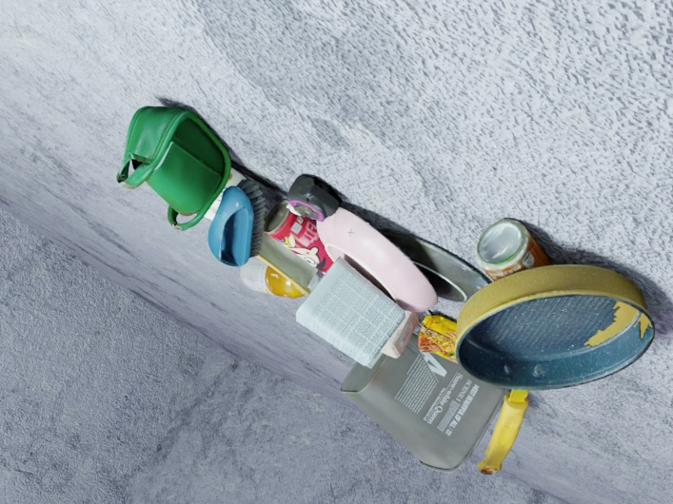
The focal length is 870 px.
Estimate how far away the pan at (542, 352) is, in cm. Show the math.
Edges: (480, 464), (654, 326)
Physical span ≈ 24.0 cm
Span in the image = √((654 - 480)² + (464 - 326)²) = 222 px
Depth = focal length · physical span / span in the image = 870 · 24.0 / 222 = 94.1 cm
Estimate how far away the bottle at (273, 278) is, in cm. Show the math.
Edges: (244, 264), (297, 298)
Physical span ≈ 10.7 cm
Span in the image = √((297 - 244)² + (298 - 264)²) = 63 px
Depth = focal length · physical span / span in the image = 870 · 10.7 / 63 = 147.8 cm
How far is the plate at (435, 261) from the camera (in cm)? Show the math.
Edges: (381, 229), (478, 290)
Physical span ≈ 14.6 cm
Span in the image = √((478 - 381)² + (290 - 229)²) = 115 px
Depth = focal length · physical span / span in the image = 870 · 14.6 / 115 = 110.5 cm
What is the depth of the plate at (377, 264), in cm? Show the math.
Edges: (317, 221), (437, 302)
Physical span ≈ 18.4 cm
Span in the image = √((437 - 317)² + (302 - 221)²) = 145 px
Depth = focal length · physical span / span in the image = 870 · 18.4 / 145 = 110.4 cm
